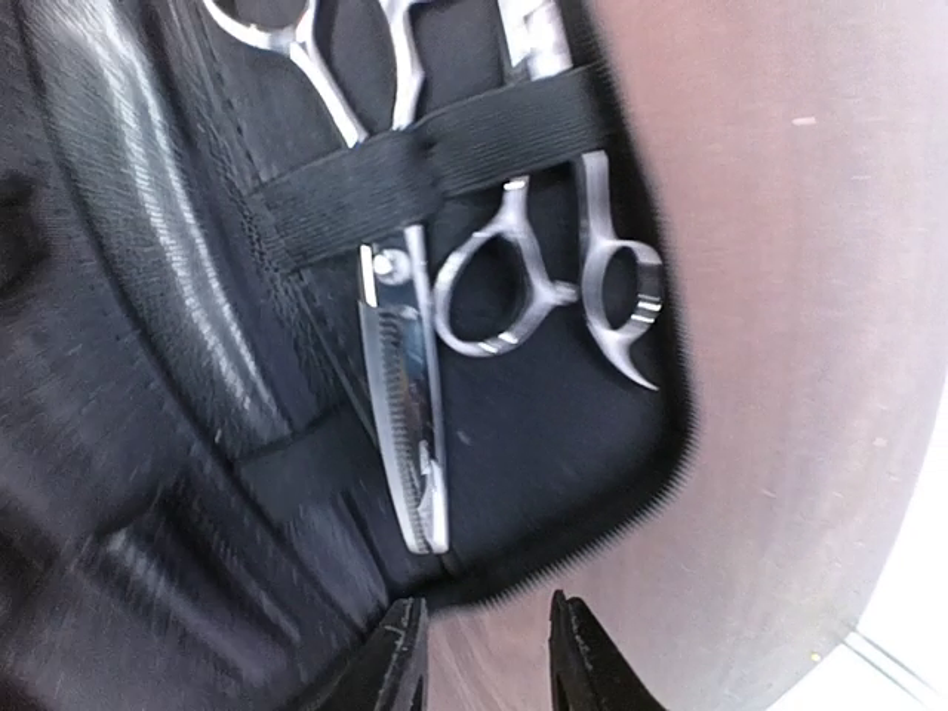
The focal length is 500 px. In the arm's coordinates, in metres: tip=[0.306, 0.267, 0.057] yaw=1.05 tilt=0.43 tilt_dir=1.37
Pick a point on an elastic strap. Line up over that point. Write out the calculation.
Elastic strap: pixel (369, 178)
Where the gripper would land: (435, 534)
Gap right in the picture ≈ -0.011 m
Gap up in the picture ≈ 0.085 m
Picture right, in the arm's axes = (cos(yaw), sin(yaw)) = (cos(1.05), sin(1.05)) = (0.498, 0.867)
Picture up, in the arm's axes = (-sin(yaw), cos(yaw)) = (-0.867, 0.498)
Move = gap right × picture right + gap up × picture up = -0.011 × (0.498, 0.867) + 0.085 × (-0.867, 0.498) = (-0.079, 0.033) m
Target = tip + move = (0.306, 0.267) + (-0.079, 0.033) = (0.227, 0.300) m
Distance to move = √((-0.079)² + 0.033²) = 0.086 m
Lined up before moving (within 0.02 m)? 0.086 ≥ 0.02, so no
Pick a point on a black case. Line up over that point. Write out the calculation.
Black case: pixel (134, 445)
Where the gripper would land: (435, 534)
Gap right in the picture ≈ -0.065 m
Gap up in the picture ≈ 0.039 m
Picture right, in the arm's axes = (cos(yaw), sin(yaw)) = (cos(1.05), sin(1.05)) = (0.498, 0.867)
Picture up, in the arm's axes = (-sin(yaw), cos(yaw)) = (-0.867, 0.498)
Move = gap right × picture right + gap up × picture up = -0.065 × (0.498, 0.867) + 0.039 × (-0.867, 0.498) = (-0.066, -0.037) m
Target = tip + move = (0.306, 0.267) + (-0.066, -0.037) = (0.240, 0.230) m
Distance to move = √((-0.066)² + (-0.037)²) = 0.076 m
Lined up before moving (within 0.02 m)? 0.076 ≥ 0.02, so no
